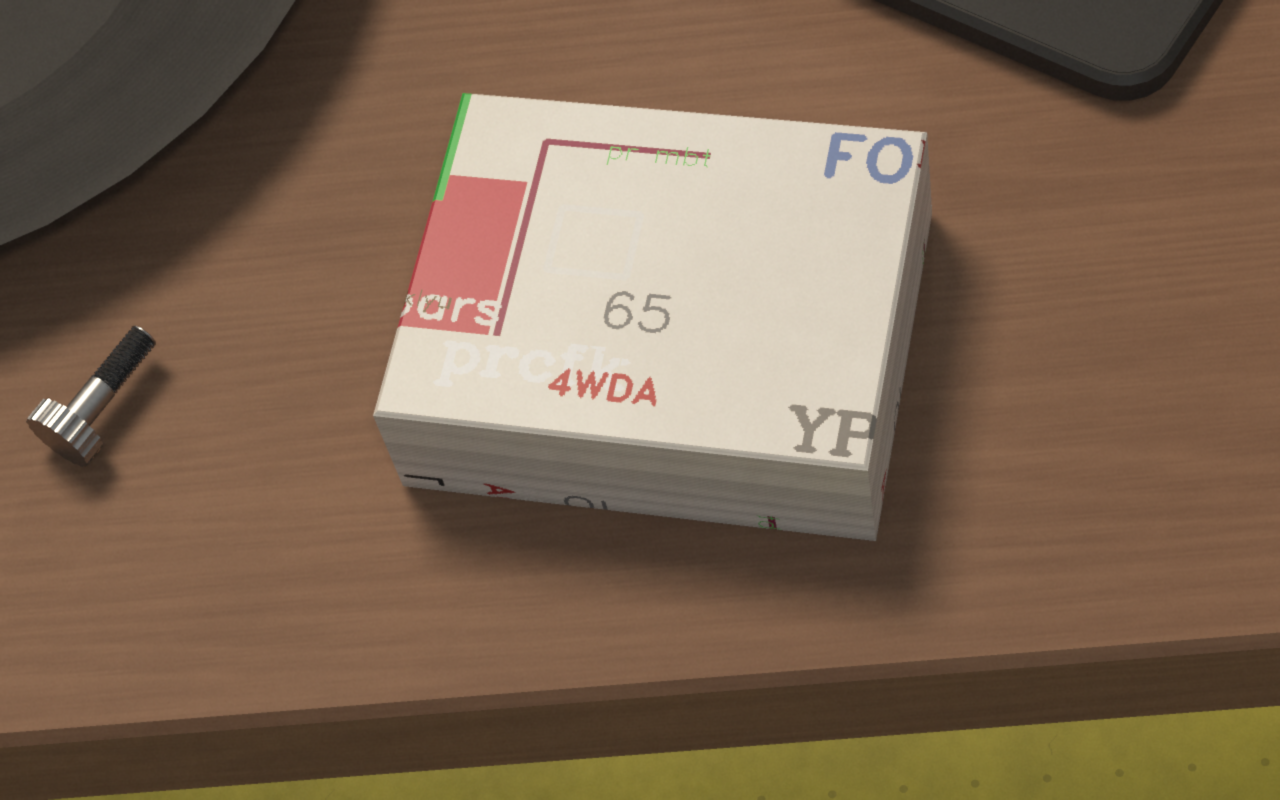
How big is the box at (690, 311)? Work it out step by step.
Real size ≈ 9.2 cm
Edge pixels: (411, 279), (910, 337)
Apparent size = √((910 − 411)² + (337 − 279)²) = 502 px
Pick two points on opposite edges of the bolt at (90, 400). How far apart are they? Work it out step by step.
Real size ≈ 2.9 cm
Edge pixels: (51, 448), (146, 332)
Apparent size = √((146 − 51)² + (448 − 332)²) = 150 px
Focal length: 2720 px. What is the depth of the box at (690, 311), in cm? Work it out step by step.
Distance from the camera = focal length × real size ÷ apparent size = 2720 × 9.2 ÷ 502 = 49.8 cm
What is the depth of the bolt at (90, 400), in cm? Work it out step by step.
Distance from the camera = focal length × real size ÷ apparent size = 2720 × 2.9 ÷ 150 = 52.6 cm
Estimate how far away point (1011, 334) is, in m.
0.513
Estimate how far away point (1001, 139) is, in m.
0.535
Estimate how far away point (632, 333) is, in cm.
49.0
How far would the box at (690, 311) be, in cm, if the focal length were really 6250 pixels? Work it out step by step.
Distance from the camera = focal length × real size ÷ apparent size = 6250 × 9.2 ÷ 502 = 114.5 cm
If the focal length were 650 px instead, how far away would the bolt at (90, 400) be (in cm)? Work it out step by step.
Distance from the camera = focal length × real size ÷ apparent size = 650 × 2.9 ÷ 150 = 12.6 cm
